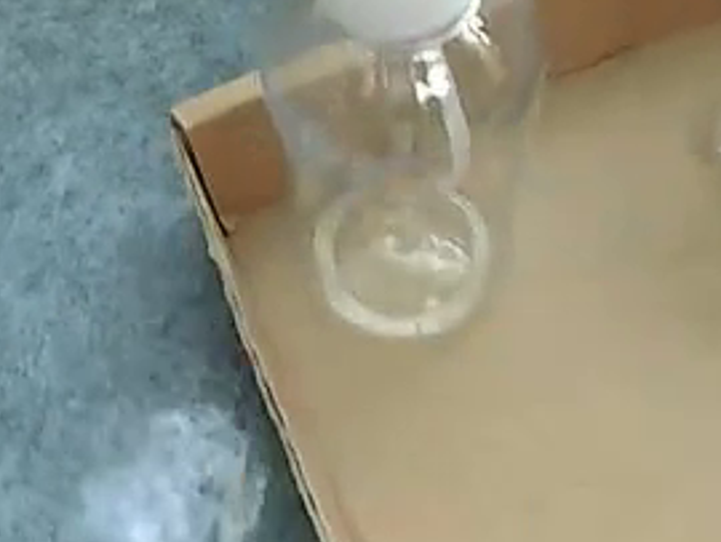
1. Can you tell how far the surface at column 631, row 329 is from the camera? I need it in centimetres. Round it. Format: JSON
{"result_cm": 24}
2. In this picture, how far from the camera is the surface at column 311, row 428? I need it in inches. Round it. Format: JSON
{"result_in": 9}
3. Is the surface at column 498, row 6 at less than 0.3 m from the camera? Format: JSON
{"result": true}
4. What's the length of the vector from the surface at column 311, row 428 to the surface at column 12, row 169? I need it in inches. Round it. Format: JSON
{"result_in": 4}
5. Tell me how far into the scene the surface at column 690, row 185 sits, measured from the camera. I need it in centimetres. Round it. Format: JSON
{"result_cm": 25}
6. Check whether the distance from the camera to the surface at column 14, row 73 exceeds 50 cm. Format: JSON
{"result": false}
